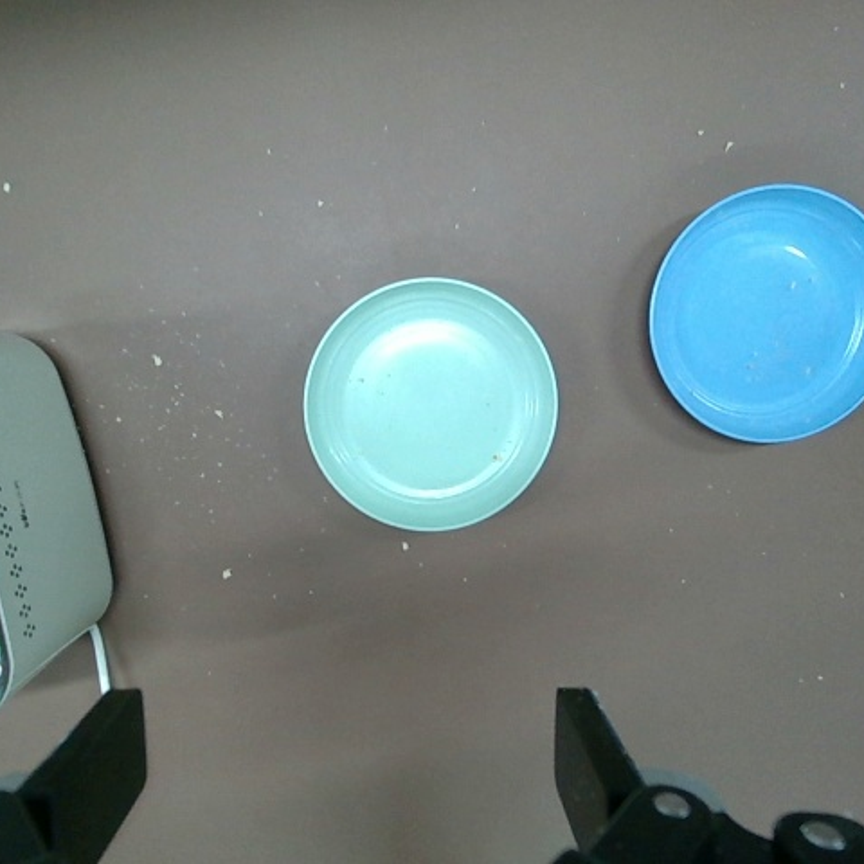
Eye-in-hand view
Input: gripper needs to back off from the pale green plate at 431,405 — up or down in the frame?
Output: Down
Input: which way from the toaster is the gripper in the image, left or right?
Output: Right
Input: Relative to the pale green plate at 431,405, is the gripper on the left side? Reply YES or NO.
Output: YES
